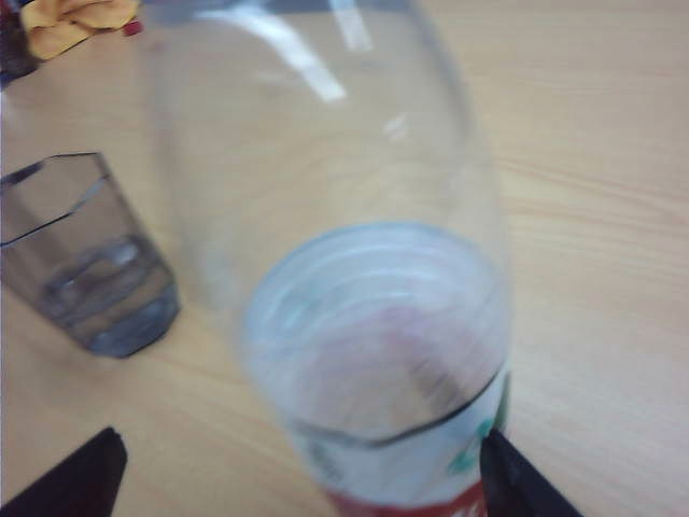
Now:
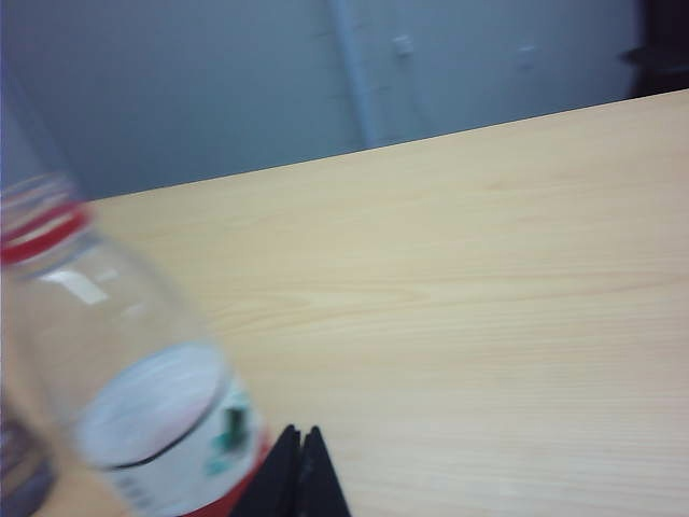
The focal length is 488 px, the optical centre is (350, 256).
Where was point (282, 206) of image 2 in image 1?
[464, 49]
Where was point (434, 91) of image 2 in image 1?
out of view
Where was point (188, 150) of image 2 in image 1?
out of view
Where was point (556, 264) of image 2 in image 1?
out of view
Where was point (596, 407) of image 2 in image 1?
out of view
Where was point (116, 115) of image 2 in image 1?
out of view
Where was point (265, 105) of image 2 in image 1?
out of view
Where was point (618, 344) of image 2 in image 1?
out of view
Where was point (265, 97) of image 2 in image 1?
out of view
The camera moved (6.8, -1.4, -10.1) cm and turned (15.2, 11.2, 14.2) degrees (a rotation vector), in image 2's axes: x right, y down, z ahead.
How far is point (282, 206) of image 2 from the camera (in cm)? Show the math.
In image 1: (464, 49)
Lens distortion: small
Without the rotation = (464, 49) rotated by (-15.2, -11.2, -14.2) degrees = (328, 183)
Shift in x = 328 - 282 = 46 px
Pixels from centre = 328 - 350 = -22 px
Depth = (focal length * move right - pixels from centre * move ahead) / shift = (488 * 6.8 - (-22) * (-10.1)) / 46 = (3318.4 - 222.2) / 46 = 3096.2 / 46 = 67.3 cm
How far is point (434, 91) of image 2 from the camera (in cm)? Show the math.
In image 1: out of view, so can't triangulate
Estimated depth: about 182.5 cm
